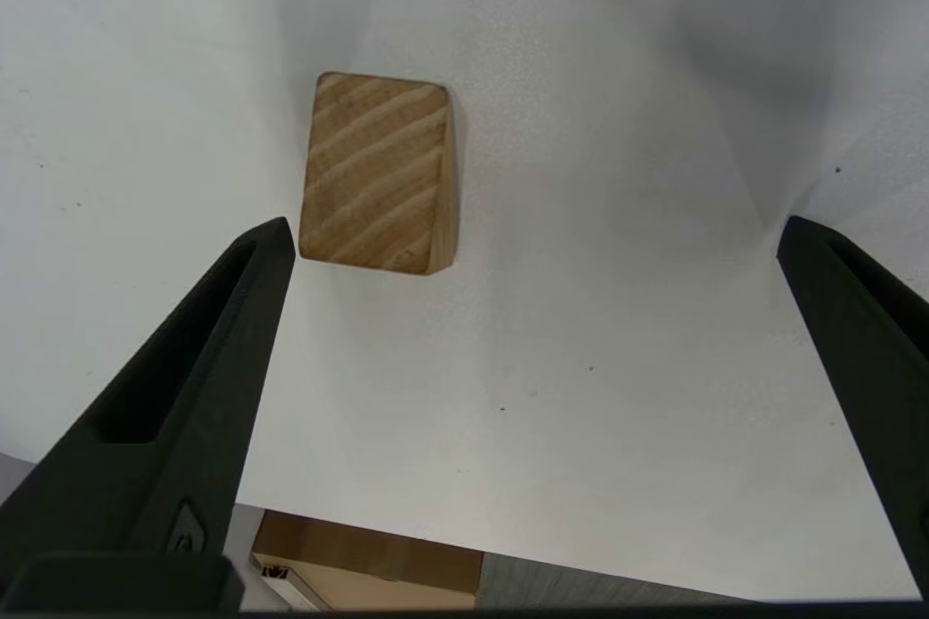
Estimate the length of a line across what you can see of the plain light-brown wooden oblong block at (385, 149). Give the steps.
Actual size ~ 3.5 cm
Edges: (374, 268), (393, 78)
Size in the image = sqrt((393 - 374)**2 + (268 - 78)**2) = 191 px
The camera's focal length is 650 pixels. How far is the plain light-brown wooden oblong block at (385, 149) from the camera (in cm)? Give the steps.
Depth = focal length * actual size / size in the image = 650 * 3.5 / 191 = 11.9 cm
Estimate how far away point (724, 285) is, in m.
0.145
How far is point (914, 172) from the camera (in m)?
0.114
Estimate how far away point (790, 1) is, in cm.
9.6
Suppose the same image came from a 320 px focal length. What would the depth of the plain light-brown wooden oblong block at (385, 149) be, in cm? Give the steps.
Depth = focal length * actual size / size in the image = 320 * 3.5 / 191 = 5.9 cm
